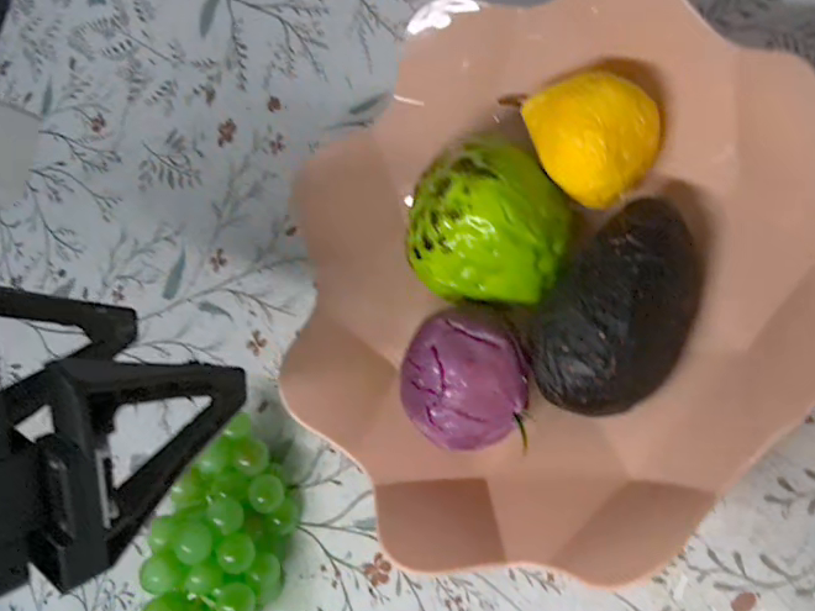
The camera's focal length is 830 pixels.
Can u tell how long the black avocado is
Use centimetres. No need to be exact. Answer: ~9 centimetres
How wide is the black avocado from the gripper's point of view in centimetres? No need to be exact. Answer: ~6 centimetres
Any idea how wide the lemon located at (x=588, y=115) is in centimetres? No need to be exact. Answer: ~5 centimetres
How long would a straight line from the fruit bowl located at (x=597, y=500) to the black avocado located at (x=621, y=305) be in centimetres? No need to be exact. Answer: ~8 centimetres
How far is the fruit bowl from me, looking through this camera in centimetres? No need to be exact. Answer: ~34 centimetres
